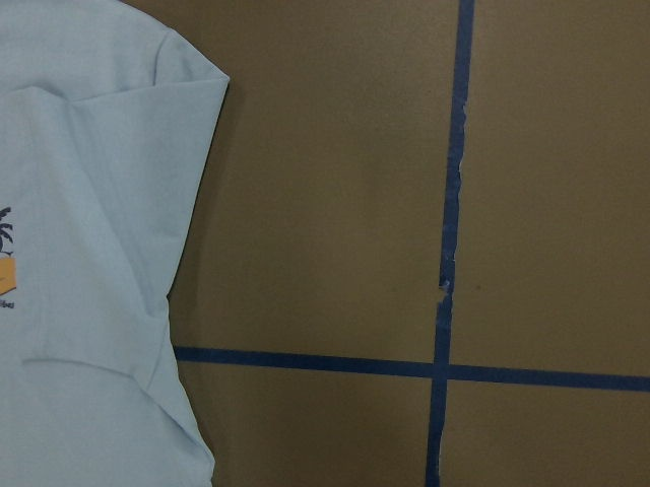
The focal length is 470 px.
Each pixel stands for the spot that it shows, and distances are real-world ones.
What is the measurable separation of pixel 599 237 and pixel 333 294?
0.577ft

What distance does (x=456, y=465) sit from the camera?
1.004 ft

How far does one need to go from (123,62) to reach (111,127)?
1.78 inches

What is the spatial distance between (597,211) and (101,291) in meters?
0.326

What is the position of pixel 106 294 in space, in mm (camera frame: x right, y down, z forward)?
(-143, 34, 305)

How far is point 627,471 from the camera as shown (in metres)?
0.301

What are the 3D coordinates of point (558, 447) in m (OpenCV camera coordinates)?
(0.150, 0.134, 0.303)

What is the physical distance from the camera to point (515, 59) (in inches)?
12.05

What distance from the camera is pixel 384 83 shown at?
310mm

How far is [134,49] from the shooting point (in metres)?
0.319

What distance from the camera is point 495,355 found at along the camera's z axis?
30.5 cm

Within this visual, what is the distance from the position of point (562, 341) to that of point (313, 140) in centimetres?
20.8

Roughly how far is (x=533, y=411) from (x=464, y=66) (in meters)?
0.230

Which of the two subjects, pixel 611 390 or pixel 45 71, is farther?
pixel 45 71

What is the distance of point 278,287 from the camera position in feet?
1.025

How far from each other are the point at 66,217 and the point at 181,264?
0.082 meters

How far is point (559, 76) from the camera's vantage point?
0.304 metres

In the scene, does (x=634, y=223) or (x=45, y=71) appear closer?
(x=634, y=223)

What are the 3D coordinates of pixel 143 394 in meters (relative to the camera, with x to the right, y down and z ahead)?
(-0.118, 0.099, 0.304)

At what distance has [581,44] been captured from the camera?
30.4cm
